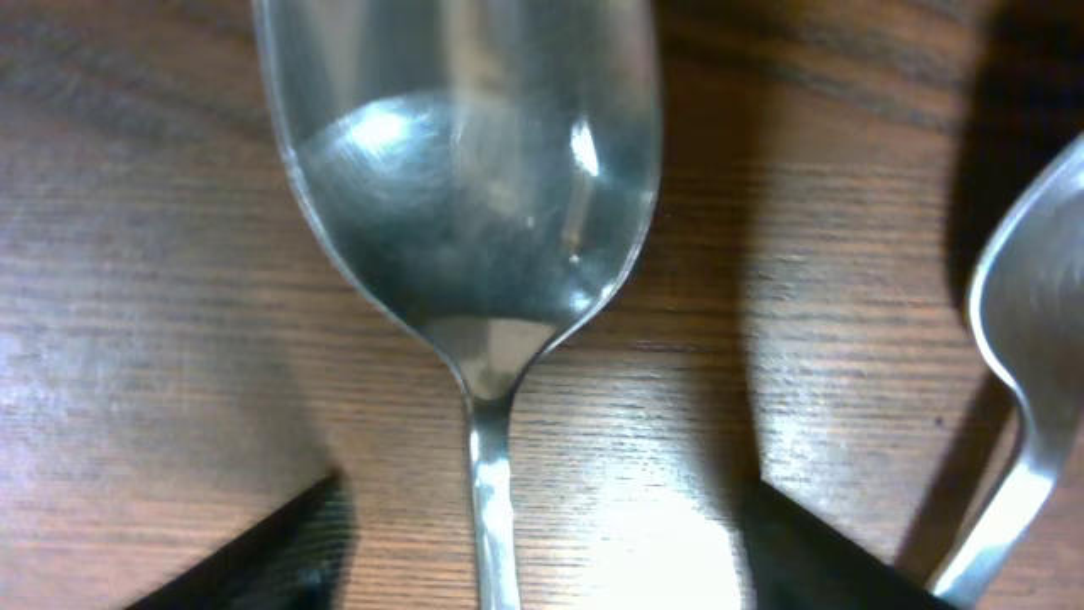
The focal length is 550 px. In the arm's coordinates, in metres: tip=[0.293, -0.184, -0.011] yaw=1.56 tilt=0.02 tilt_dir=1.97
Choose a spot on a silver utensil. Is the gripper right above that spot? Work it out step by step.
Silver utensil: pixel (1025, 295)
Spot straight below the gripper: (535, 502)
Offset right in the image ≈ 0.066 m
Offset up in the image ≈ 0.042 m
Image right, in the arm's axes = (cos(yaw), sin(yaw)) = (cos(1.56), sin(1.56)) = (0.011, 1.000)
Image up, in the arm's axes = (-sin(yaw), cos(yaw)) = (-1.000, 0.011)
Move = offset right · image right + offset up · image up = 0.066 · (0.011, 1.000) + 0.042 · (-1.000, 0.011) = (-0.041, 0.066) m
Goal = tip + move = (0.293, -0.184) + (-0.041, 0.066) = (0.252, -0.118) m
Length of the move = √((-0.041)² + 0.066²) = 0.078 m
Lined up (within 0.02 m)? 0.078 ≥ 0.02, so no
